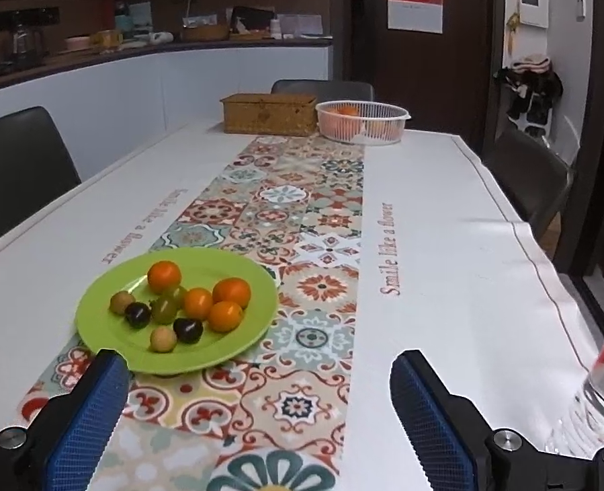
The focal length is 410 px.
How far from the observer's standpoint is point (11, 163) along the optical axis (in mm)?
963

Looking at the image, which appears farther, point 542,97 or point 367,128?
point 542,97

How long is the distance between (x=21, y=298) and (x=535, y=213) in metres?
0.803

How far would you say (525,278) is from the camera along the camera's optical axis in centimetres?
50.5

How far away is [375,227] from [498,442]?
0.556 metres

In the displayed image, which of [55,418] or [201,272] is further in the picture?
[201,272]

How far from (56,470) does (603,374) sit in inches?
10.96

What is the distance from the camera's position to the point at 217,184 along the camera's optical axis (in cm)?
77.6

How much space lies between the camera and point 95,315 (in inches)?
15.58

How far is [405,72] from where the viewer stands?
2245 millimetres

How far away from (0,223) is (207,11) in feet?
5.595

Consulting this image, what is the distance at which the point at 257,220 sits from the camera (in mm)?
637

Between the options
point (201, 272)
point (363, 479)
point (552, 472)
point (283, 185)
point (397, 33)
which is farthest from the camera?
point (397, 33)

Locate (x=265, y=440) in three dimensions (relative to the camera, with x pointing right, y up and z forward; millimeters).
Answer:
(-26, -152, 299)

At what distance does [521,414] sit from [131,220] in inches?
23.75

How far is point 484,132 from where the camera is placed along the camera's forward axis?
86.38 inches

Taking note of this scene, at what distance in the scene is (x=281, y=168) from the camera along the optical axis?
0.858m

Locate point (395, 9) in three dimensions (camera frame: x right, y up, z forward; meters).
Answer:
(0.568, 1.347, 2.070)

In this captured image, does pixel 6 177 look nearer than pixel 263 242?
No

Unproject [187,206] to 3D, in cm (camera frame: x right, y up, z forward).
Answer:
(-19.2, 6.5, 68.1)

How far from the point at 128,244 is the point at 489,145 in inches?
86.69

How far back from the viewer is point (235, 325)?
1.301ft

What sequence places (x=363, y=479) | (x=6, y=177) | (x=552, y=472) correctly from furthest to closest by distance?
1. (x=6, y=177)
2. (x=363, y=479)
3. (x=552, y=472)
